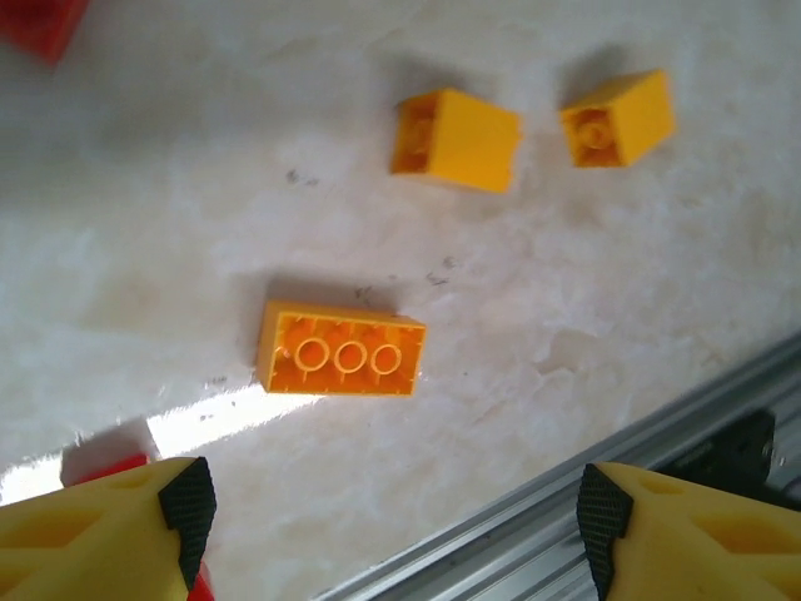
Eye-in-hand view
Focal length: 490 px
Query: Suppose the orange lego @ 316,349 and the red lego @ 40,25 swapped spots. In the image, which side of the red lego @ 40,25 would the orange lego @ 316,349 then be on: left or right?
Result: Left
Query: Project the centers of the red lego @ 40,25 and the orange lego @ 316,349 onto the image's horizontal axis. Which end of the resulting interval, left or right, comes from the red lego @ 40,25?
Result: Left
Query: If this scene were split into depth-ordered layers for compositing, would the layer for the orange lego @ 316,349 sit above the layer for the red lego @ 40,25?
Result: No
Query: Rebuilding this photo as paper cutout layers, should the red lego @ 40,25 be placed in front of the orange lego @ 316,349?
Result: Yes
